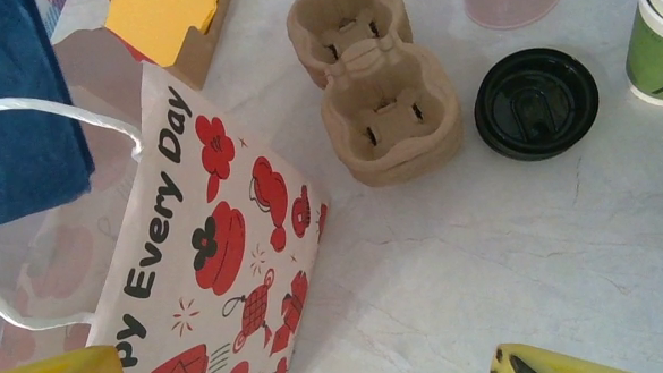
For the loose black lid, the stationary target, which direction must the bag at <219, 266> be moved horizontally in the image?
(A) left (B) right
(B) right
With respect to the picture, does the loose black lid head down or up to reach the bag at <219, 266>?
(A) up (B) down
(B) down
